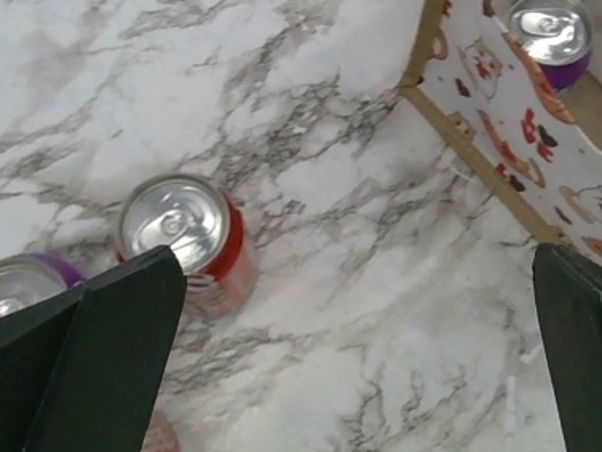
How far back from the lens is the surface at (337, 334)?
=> About 41.3 centimeters from the camera.
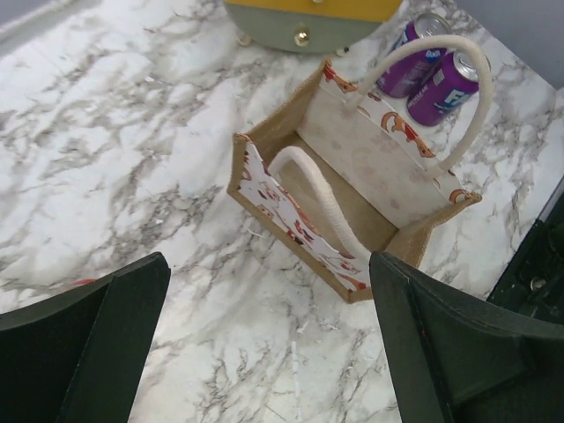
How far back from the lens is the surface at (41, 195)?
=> About 41.5 centimeters from the camera.
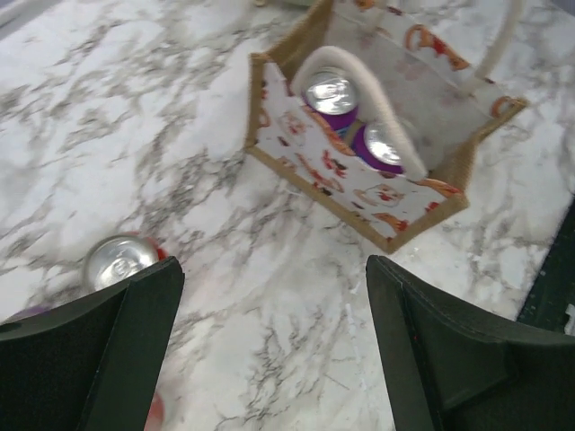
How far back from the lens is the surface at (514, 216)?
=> About 43.8 centimeters from the camera.
